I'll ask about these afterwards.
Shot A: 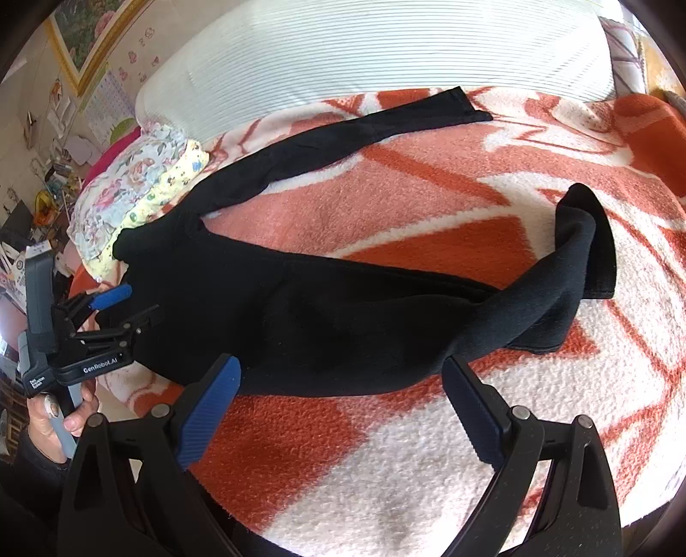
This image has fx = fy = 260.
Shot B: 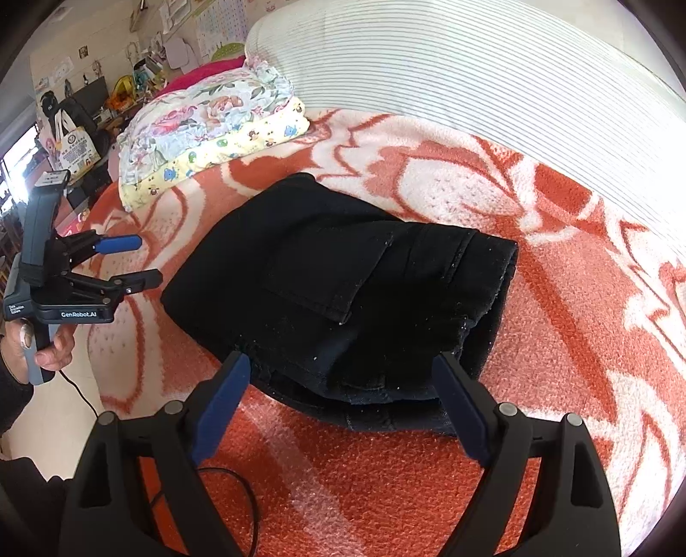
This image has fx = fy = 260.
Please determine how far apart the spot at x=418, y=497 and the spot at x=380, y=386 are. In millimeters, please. approximately 97 mm
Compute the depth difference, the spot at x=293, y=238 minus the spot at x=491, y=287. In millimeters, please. approximately 110 mm
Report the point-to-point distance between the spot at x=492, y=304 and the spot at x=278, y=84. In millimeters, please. approximately 645 mm
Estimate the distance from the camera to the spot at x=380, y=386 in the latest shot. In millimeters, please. approximately 159 mm
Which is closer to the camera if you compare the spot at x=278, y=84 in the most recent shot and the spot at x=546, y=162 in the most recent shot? the spot at x=546, y=162 in the most recent shot
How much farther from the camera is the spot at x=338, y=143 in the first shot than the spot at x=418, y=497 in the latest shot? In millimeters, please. 318 mm
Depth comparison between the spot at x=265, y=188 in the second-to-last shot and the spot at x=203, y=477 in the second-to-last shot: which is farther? the spot at x=265, y=188 in the second-to-last shot
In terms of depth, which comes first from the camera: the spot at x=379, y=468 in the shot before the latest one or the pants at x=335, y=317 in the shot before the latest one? the spot at x=379, y=468 in the shot before the latest one
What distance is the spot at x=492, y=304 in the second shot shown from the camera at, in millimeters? approximately 179 mm
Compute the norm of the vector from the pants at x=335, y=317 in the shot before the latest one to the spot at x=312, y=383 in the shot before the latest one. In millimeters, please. approximately 61 mm
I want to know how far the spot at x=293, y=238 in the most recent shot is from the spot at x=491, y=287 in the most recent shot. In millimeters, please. approximately 208 mm
